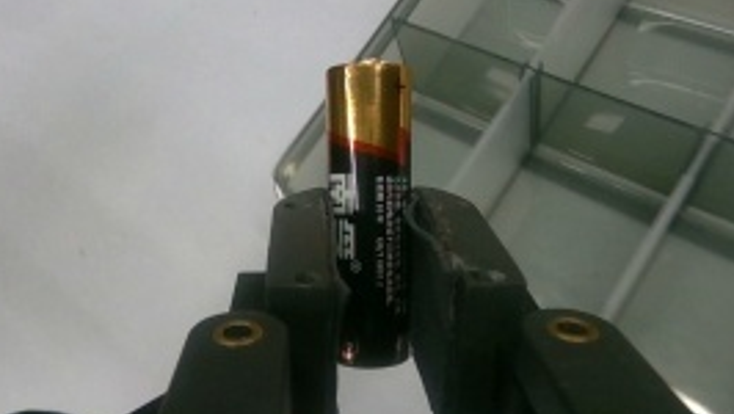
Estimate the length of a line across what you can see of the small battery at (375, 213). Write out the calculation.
Physical size ≈ 1.0 cm
Edges: (335, 213), (401, 213)
Apparent size = 401 − 335 = 66 px
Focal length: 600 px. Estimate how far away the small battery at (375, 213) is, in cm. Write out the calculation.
Depth = focal length × physical size ÷ apparent size = 600 × 1.0 ÷ 66 = 9.1 cm
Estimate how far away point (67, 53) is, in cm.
29.6
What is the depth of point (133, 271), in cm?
23.5
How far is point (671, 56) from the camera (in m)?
0.200
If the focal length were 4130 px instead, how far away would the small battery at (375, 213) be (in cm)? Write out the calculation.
Depth = focal length × physical size ÷ apparent size = 4130 × 1.0 ÷ 66 = 62.6 cm
